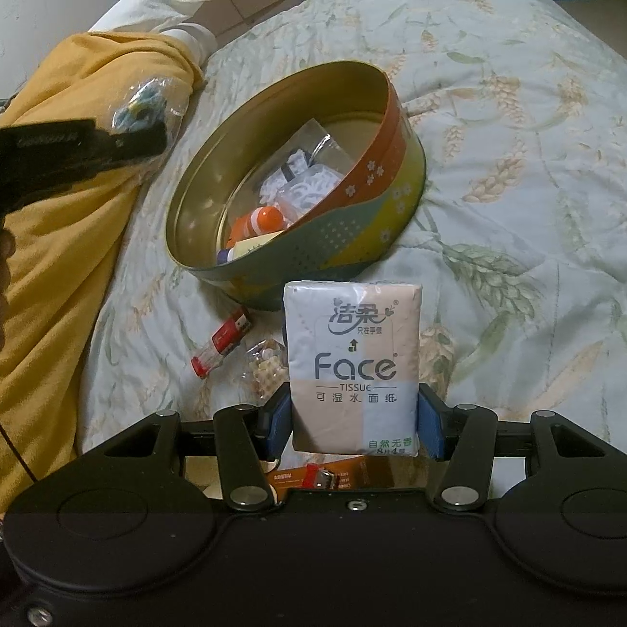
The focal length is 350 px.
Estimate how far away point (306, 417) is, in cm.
12.5
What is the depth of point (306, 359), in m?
0.12
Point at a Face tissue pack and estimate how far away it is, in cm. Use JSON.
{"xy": [351, 336], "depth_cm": 11.9}
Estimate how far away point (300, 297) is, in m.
0.12
